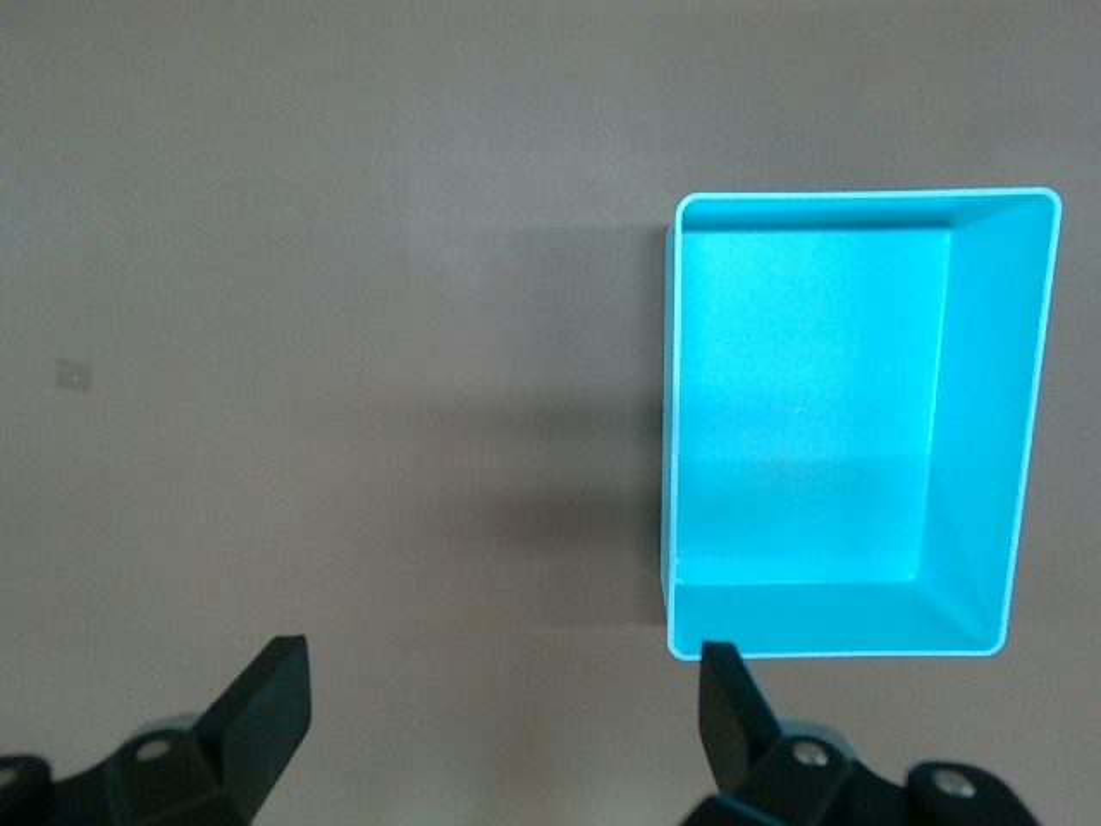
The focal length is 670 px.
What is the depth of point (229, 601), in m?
0.57
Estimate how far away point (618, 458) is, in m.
0.54
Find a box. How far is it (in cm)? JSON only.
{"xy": [854, 334], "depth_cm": 52.3}
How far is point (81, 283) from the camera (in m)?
0.52
